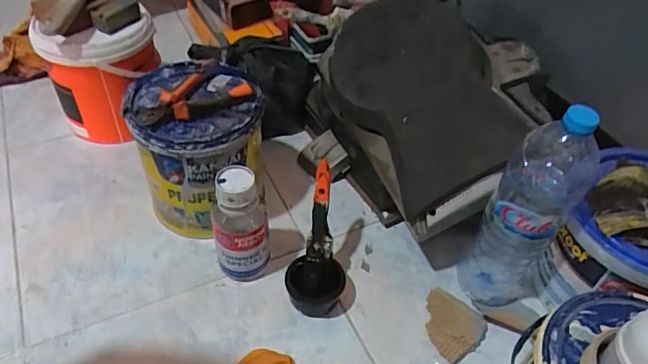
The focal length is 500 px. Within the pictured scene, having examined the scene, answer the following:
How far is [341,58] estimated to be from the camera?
721mm

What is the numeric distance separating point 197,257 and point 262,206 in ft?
0.539

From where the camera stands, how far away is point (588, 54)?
0.777 meters

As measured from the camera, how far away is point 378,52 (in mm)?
695

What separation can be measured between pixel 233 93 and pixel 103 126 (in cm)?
31.1

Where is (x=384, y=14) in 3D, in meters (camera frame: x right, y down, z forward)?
(0.086, -0.238, 0.710)

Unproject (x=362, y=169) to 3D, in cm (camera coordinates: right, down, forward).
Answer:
(6.2, -1.9, 80.0)

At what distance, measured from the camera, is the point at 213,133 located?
63.3cm

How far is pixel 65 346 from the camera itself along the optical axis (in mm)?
642

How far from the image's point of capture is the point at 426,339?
2.194 feet

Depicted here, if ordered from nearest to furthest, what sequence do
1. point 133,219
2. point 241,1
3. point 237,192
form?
point 237,192 → point 133,219 → point 241,1

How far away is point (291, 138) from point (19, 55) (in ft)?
1.846

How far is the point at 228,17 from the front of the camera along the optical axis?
99.2 centimetres

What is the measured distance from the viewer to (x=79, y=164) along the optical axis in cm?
85.5

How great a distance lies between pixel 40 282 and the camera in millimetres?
698

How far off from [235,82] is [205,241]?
0.818 feet

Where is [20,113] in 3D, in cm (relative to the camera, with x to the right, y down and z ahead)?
(-57.7, -13.0, 94.9)

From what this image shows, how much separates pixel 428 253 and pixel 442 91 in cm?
24.3

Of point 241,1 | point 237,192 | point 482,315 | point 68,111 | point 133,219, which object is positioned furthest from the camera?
point 241,1

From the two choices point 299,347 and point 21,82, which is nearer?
point 299,347

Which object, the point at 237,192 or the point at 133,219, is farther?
the point at 133,219

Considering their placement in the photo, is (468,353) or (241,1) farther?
(241,1)

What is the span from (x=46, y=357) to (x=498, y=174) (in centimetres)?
61.7
